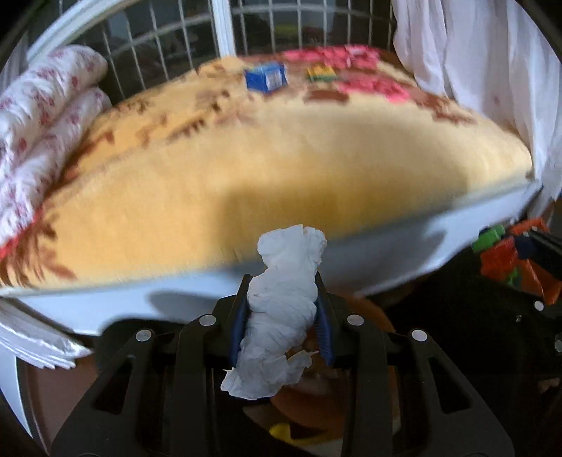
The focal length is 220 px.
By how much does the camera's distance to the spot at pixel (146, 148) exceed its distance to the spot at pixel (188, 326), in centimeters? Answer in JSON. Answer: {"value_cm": 18.9}
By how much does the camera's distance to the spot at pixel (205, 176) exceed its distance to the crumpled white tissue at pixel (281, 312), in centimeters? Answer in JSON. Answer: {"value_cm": 9.4}
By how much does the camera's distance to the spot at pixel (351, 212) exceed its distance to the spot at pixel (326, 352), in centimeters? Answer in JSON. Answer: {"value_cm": 10.8}
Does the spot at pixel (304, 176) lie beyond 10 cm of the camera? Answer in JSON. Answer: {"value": true}
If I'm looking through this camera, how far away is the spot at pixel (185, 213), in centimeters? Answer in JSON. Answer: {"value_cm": 16.7}
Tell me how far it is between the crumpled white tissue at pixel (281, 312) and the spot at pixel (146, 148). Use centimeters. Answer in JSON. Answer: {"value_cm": 30.9}
